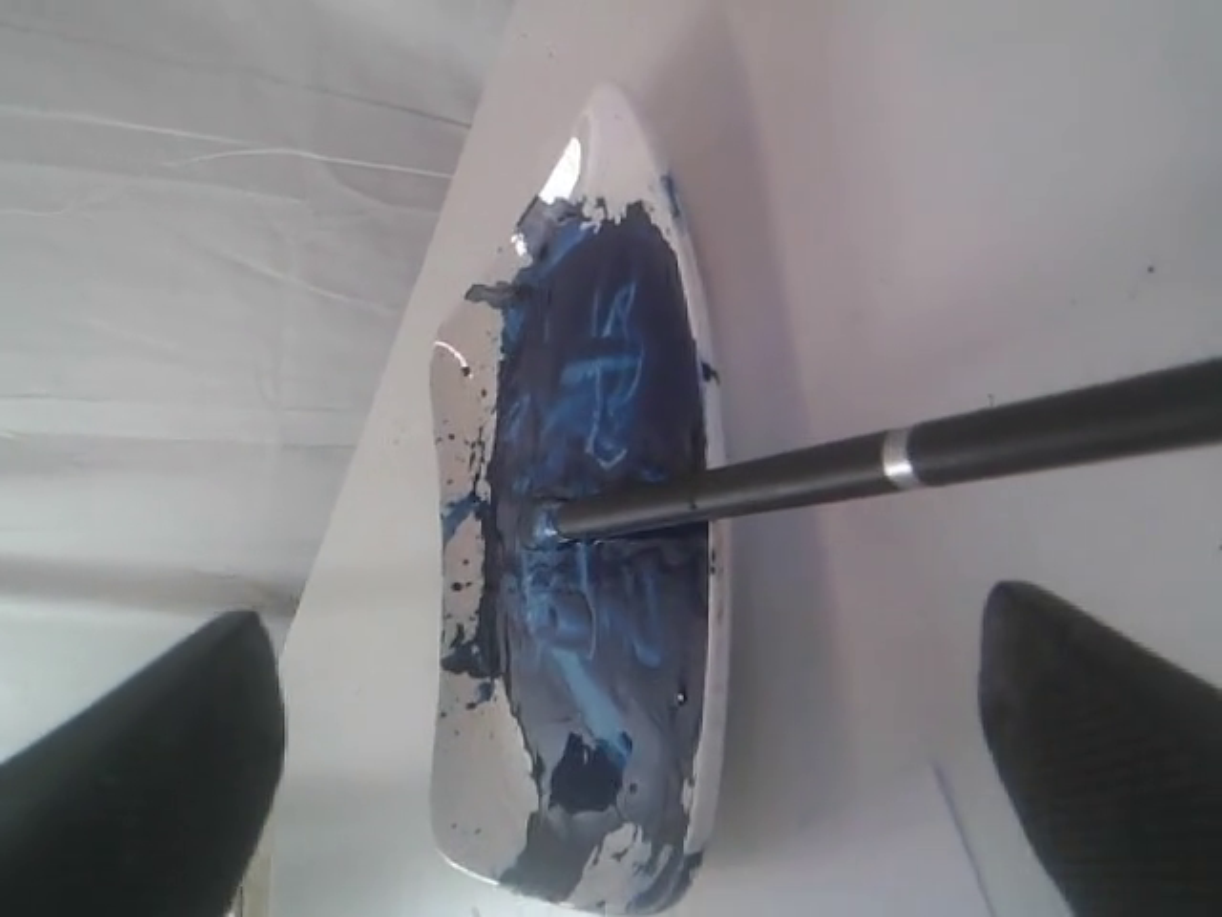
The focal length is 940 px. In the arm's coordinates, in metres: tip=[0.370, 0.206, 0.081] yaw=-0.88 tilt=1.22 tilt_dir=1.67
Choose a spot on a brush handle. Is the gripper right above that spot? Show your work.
Brush handle: pixel (1169, 409)
Where the gripper would land: (1073, 675)
Offset right in the image: about 0.050 m
Offset up in the image: about 0.030 m
Image right, in the arm's axes = (cos(yaw), sin(yaw)) = (cos(-0.88), sin(-0.88)) = (0.637, -0.771)
Image up, in the arm's axes = (-sin(yaw), cos(yaw)) = (0.771, 0.637)
Move = offset right * image right + offset up * image up = 0.050 * (0.637, -0.771) + 0.030 * (0.771, 0.637) = (0.055, -0.019) m
New position = tip + move = (0.370, 0.206) + (0.055, -0.019) = (0.425, 0.187) m
Length of the move = sqrt(0.055^2 + (-0.019)^2) = 0.058 m
Lined up (within 0.02 m)? 0.058 >= 0.02, so no
